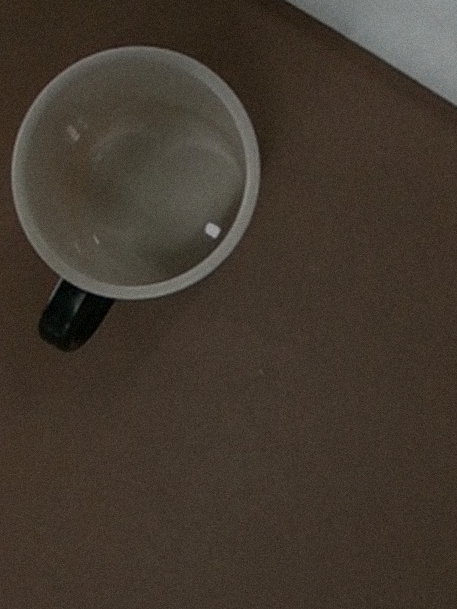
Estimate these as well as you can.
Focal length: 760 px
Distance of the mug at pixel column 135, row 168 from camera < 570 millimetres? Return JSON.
{"answer": true}
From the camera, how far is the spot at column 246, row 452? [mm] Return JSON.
{"answer_mm": 370}
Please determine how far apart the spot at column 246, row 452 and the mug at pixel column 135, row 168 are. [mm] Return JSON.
{"answer_mm": 149}
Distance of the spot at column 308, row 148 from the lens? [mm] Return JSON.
{"answer_mm": 366}
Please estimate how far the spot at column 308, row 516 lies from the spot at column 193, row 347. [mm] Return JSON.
{"answer_mm": 100}
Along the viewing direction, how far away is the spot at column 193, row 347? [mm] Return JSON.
{"answer_mm": 370}
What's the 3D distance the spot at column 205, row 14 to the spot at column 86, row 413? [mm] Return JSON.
{"answer_mm": 203}
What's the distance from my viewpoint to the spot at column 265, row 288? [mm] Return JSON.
{"answer_mm": 369}
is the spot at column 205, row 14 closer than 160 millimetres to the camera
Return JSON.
{"answer": false}
